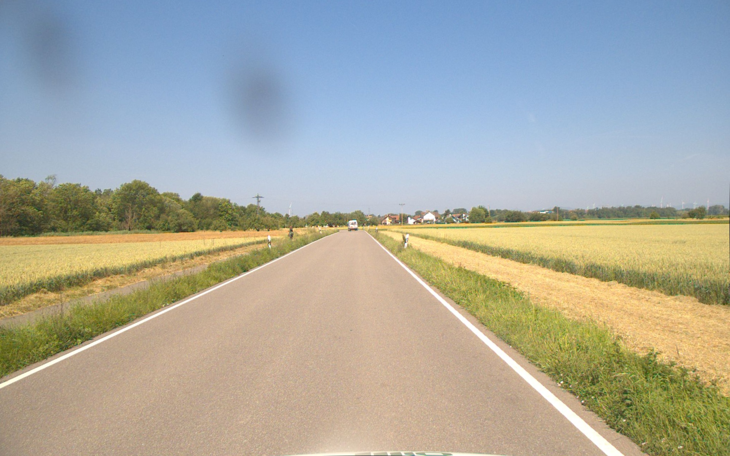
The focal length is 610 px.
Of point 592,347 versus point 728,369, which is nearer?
point 592,347

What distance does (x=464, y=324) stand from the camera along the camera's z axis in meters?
9.66

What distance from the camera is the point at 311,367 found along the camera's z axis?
6.61 meters

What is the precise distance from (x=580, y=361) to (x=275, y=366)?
10.5 ft

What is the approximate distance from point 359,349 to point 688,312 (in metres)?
9.00

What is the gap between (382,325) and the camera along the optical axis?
9522 mm

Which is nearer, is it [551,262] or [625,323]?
[625,323]

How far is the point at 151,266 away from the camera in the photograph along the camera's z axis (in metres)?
27.6

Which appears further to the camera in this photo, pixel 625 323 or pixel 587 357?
pixel 625 323

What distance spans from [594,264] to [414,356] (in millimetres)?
16114

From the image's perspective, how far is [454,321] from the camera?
991 centimetres

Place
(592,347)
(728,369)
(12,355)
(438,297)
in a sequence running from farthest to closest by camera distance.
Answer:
(438,297) → (728,369) → (12,355) → (592,347)

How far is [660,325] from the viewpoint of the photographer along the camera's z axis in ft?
36.8

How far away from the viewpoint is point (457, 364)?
680 cm

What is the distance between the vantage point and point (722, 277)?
1454 cm

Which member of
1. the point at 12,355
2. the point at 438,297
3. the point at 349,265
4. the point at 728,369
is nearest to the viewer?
the point at 12,355

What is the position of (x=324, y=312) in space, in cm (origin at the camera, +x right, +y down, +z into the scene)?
(-82, 150, 1094)

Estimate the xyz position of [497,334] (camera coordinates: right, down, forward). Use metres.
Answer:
(1.80, 1.49, 8.74)

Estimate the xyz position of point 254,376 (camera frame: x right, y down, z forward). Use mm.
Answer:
(-1218, 1516, 6436)

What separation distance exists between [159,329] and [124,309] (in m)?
1.52

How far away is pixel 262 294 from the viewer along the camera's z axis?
1423 centimetres

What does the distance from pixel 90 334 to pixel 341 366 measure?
15.0 feet

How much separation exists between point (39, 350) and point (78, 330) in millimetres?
1125
